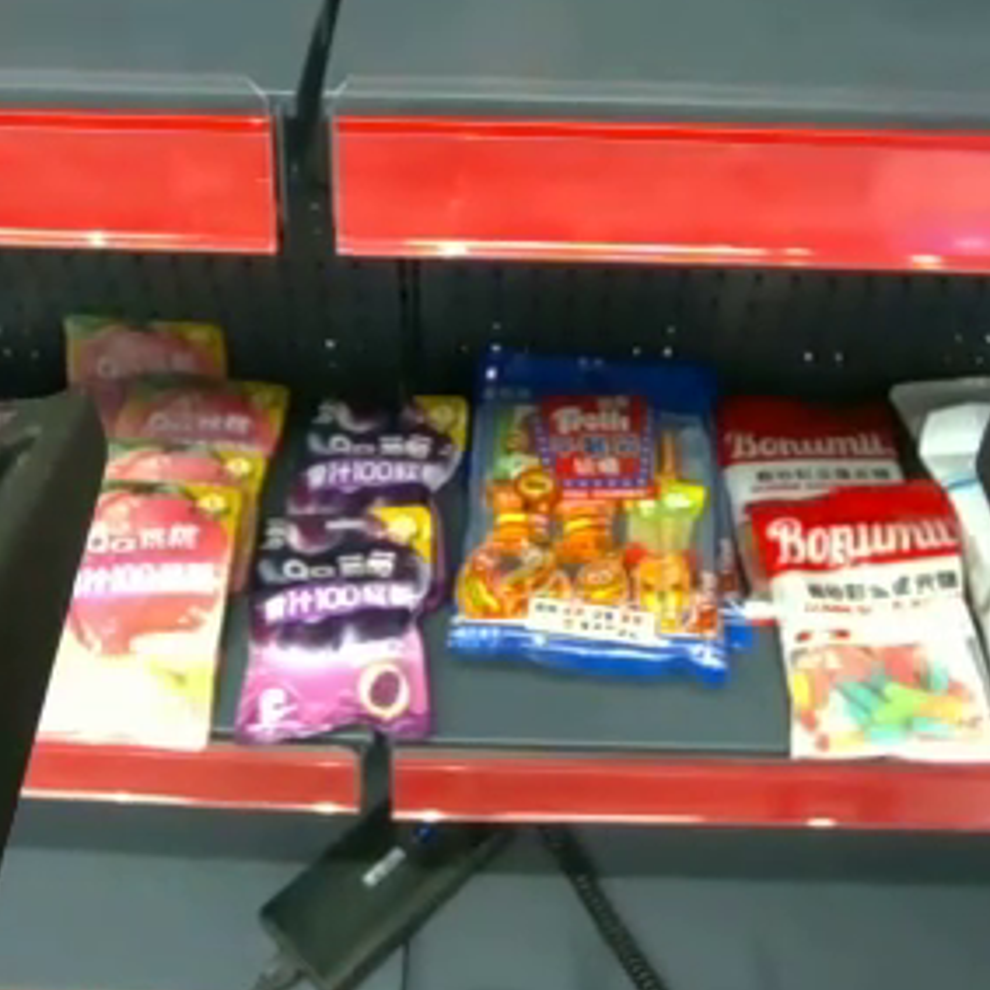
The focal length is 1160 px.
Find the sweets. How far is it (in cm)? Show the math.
Position in the image: (571, 519)
Opposite edges: (471, 506), (726, 524)
Span in pixels = sqrt((726 - 471)^2 + (524 - 506)^2) = 256 px
True span: about 15.8 cm
Distance from the camera = focal length * true span / span in pixels = 1160 * 15.8 / 256 = 71.6 cm
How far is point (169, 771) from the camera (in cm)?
65.5
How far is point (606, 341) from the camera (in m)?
0.802
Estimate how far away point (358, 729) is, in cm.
64.5
